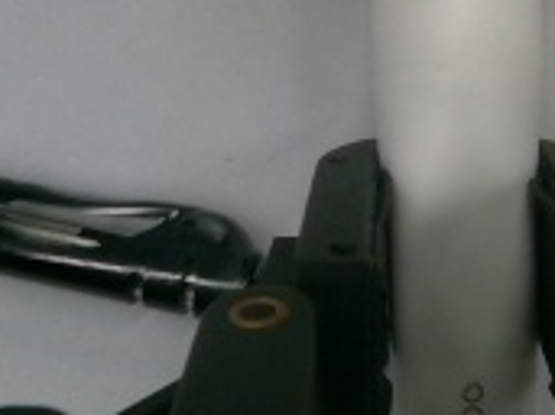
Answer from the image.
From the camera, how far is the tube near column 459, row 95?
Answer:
7.6 cm.
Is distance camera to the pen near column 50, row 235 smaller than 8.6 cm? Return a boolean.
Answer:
False
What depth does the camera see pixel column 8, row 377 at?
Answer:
12.1 cm.
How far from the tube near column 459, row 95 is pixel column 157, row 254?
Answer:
5.3 cm.
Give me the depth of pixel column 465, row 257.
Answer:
7.6 cm.
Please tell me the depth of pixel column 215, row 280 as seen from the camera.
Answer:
10.8 cm.
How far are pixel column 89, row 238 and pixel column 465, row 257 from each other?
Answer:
5.8 cm.
